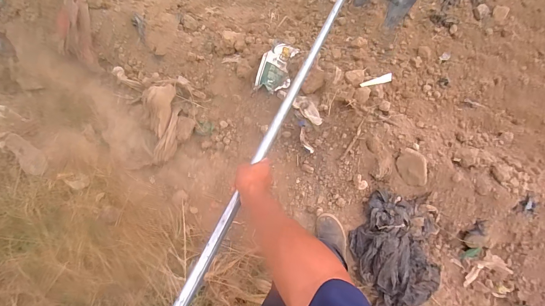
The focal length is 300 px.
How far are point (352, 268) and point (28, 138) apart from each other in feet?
5.290

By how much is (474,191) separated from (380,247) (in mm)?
408

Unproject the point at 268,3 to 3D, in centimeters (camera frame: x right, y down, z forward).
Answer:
(-2.0, -74.3, 147.9)

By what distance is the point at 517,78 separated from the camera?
1.447 m

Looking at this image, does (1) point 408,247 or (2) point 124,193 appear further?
(2) point 124,193

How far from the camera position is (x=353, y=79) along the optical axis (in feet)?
4.143

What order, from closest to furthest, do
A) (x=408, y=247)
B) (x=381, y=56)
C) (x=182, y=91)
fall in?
(x=408, y=247)
(x=182, y=91)
(x=381, y=56)

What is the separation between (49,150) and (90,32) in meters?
0.577

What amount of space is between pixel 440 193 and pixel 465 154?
169 millimetres

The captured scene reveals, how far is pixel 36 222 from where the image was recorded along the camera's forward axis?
48.50 inches

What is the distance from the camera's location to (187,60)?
1.258 m

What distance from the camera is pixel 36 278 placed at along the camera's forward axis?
1.171 metres

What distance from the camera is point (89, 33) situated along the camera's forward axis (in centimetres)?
131.1

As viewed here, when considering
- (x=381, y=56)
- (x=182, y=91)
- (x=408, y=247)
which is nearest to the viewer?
(x=408, y=247)

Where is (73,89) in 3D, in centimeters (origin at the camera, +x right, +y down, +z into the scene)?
(-93.1, -29.9, 139.3)

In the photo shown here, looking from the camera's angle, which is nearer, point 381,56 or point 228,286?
point 228,286

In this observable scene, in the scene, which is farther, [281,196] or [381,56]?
[381,56]

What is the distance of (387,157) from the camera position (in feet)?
3.811

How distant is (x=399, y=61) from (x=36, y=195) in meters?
1.721

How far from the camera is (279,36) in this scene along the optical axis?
1.403 metres

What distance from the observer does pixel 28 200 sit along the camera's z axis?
126.4cm

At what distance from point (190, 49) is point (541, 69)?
1716mm

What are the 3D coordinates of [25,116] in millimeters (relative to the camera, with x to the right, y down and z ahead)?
(-1281, -189, 1543)
